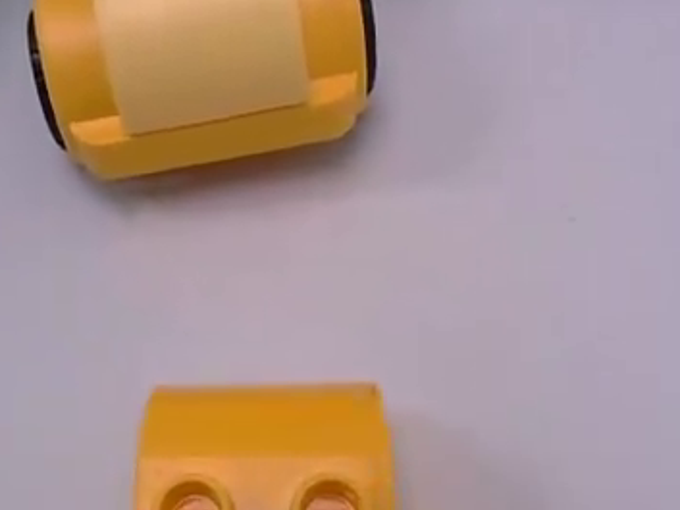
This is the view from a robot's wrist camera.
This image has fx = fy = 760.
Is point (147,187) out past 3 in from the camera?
yes
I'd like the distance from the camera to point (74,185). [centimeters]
I'd say 14.8 cm.
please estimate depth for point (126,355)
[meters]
Close to 0.128 m.
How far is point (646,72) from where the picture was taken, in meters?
I'd estimate 0.165 m.
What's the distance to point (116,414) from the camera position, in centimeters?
About 12.1 cm.
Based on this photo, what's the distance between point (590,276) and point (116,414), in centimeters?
That's roughly 8.5 cm.
